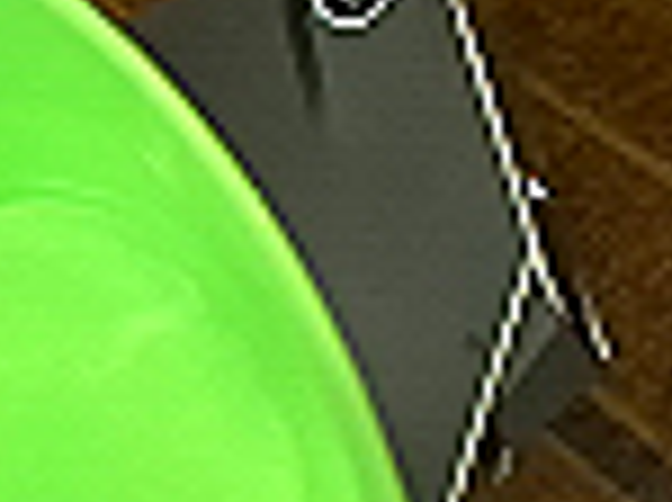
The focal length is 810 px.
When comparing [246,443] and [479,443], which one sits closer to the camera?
[246,443]

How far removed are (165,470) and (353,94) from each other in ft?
1.24

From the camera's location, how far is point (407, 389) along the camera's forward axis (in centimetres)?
46.5

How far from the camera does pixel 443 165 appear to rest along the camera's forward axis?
483 millimetres

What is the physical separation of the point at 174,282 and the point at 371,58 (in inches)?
14.83

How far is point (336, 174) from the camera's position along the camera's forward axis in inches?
19.68

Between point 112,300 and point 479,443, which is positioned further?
point 479,443

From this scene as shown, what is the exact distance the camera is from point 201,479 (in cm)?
15.6

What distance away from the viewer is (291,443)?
14.8cm

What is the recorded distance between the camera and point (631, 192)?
73.4 centimetres

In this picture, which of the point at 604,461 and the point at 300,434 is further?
the point at 604,461

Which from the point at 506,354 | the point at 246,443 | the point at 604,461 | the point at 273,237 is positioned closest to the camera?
the point at 273,237

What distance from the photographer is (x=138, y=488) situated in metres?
0.16

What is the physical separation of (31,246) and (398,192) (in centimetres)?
34.3

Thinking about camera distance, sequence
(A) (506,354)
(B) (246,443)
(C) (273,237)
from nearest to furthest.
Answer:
(C) (273,237) < (B) (246,443) < (A) (506,354)

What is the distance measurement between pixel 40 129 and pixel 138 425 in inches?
2.42

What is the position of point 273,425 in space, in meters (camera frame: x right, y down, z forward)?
(-0.012, 0.033, 0.150)

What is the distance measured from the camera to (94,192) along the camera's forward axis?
0.15 metres

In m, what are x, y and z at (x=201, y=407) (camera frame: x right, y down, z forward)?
(-0.026, 0.031, 0.155)

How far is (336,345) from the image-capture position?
120 millimetres

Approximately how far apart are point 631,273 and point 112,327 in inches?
25.39

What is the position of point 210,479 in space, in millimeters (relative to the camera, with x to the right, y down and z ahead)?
(-25, 45, 155)

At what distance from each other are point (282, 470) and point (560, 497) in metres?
0.65
